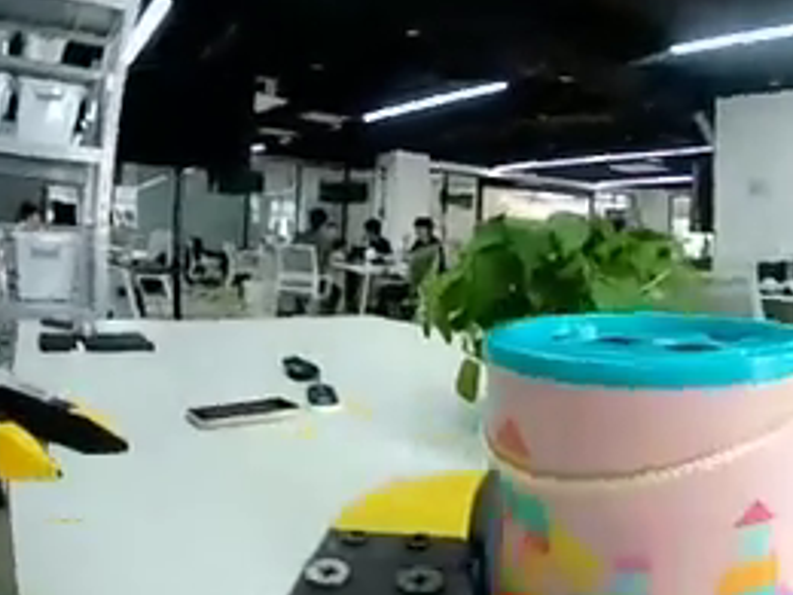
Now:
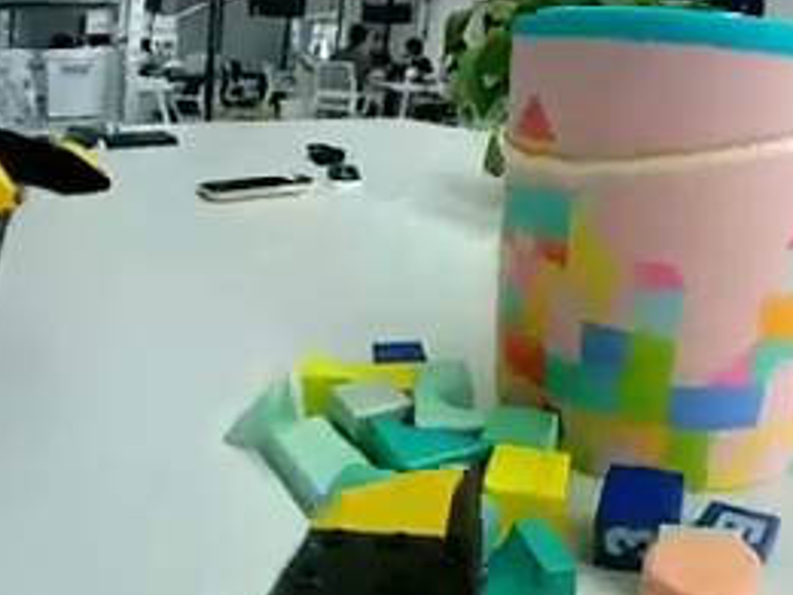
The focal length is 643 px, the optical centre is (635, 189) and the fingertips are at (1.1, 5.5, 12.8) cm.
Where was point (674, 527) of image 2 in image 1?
out of view
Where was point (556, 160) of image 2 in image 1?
[533, 475]
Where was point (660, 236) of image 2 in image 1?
[627, 534]
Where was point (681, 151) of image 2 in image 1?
[639, 470]
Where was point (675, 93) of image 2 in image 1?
[632, 426]
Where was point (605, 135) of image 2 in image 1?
[574, 458]
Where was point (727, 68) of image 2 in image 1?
[674, 405]
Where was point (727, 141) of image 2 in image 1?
[677, 460]
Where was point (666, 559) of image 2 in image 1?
out of view
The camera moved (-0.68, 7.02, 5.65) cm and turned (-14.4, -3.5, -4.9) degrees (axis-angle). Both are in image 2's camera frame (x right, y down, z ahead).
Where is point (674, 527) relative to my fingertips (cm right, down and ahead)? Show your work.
In image 1: out of view, so can't triangulate
Estimated depth ≈ 15.3 cm
Right of the camera ≈ 1.0 cm
Down from the camera ≈ 8.9 cm
From the fingertips = (right, down, depth) - fingertips = (1.0, 8.9, 15.3) - (1.1, 5.5, 12.8) = (-0.1, 3.4, 2.5) cm
Is that point where the fingertips would close? no
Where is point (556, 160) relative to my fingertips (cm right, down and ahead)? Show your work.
In image 1: (533, 475)
Lens distortion: too large to triangulate
Estimated depth ≈ 25.9 cm
Right of the camera = (x - centre x) · depth / focal length = (556 - 635) · 25.9 / 643 = -3.2 cm
Down from the camera = (y - centre y) · depth / focal length = (160 - 189) · 25.9 / 643 = -1.2 cm
From the fingertips = (right, down, depth) - fingertips = (-3.2, -1.2, 25.9) - (1.1, 5.5, 12.8) = (-4.3, -6.7, 13.1) cm
Is that point where the fingertips would close? no
